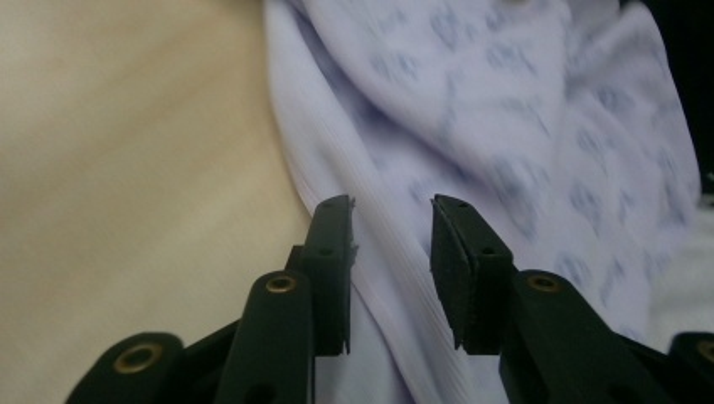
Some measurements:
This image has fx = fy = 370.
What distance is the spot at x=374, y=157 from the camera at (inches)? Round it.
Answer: 6
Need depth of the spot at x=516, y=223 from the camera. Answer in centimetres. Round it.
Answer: 17
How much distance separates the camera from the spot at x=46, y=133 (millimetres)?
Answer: 134
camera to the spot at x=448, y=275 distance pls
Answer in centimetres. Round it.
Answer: 9
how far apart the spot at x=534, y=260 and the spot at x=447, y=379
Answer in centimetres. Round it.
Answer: 8
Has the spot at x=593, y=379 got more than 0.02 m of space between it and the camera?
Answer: yes
